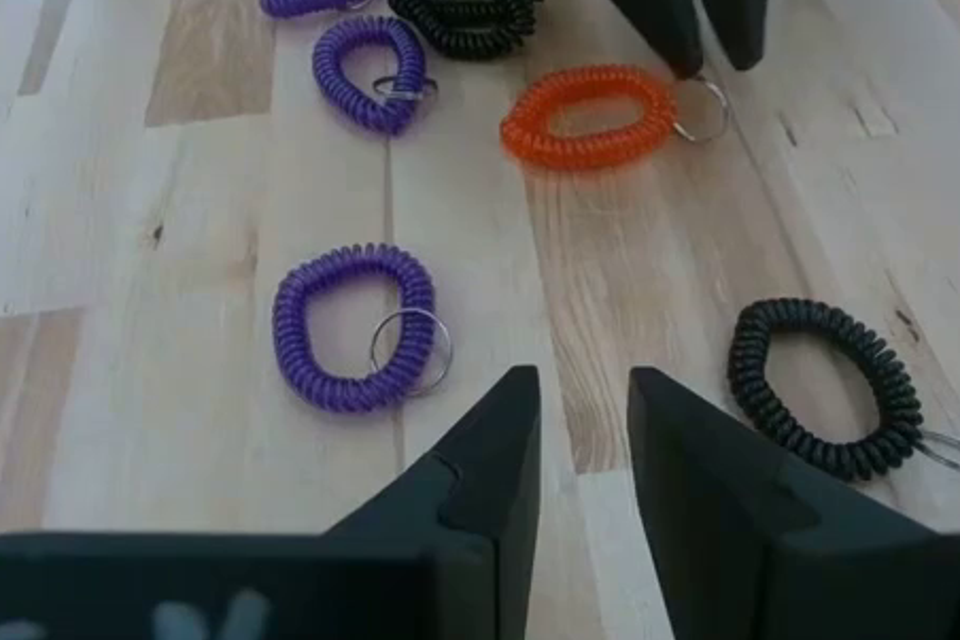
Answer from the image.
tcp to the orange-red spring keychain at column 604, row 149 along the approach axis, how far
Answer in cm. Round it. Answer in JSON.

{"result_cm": 13}

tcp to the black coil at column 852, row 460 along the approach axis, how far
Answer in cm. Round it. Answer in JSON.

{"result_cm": 5}

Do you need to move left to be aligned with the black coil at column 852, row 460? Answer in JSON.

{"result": false}

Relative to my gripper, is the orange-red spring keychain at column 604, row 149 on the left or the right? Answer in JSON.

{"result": "right"}

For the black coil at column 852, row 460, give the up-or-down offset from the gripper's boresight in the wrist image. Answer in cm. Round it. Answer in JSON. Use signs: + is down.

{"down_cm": 5}

